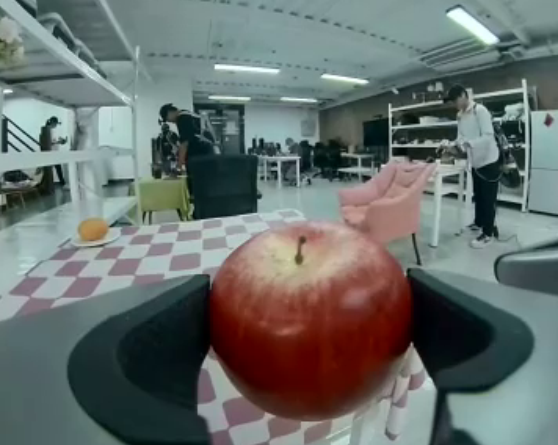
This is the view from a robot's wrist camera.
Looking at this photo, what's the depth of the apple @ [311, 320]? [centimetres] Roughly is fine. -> 9
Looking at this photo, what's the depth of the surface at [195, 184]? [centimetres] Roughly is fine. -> 162
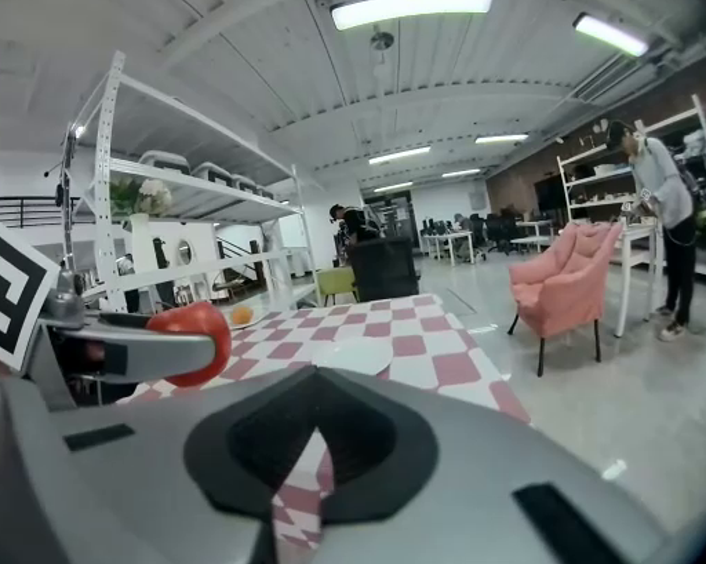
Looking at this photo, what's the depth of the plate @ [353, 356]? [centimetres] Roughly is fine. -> 40
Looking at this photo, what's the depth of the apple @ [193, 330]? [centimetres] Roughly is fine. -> 14
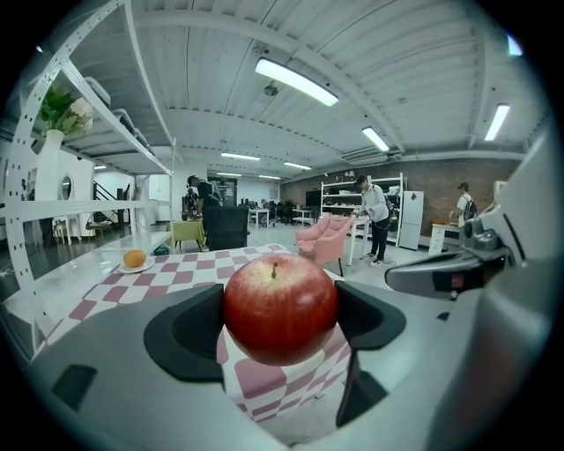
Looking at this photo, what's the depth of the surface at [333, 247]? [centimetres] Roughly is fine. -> 168
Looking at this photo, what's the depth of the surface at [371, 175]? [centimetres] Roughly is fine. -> 409
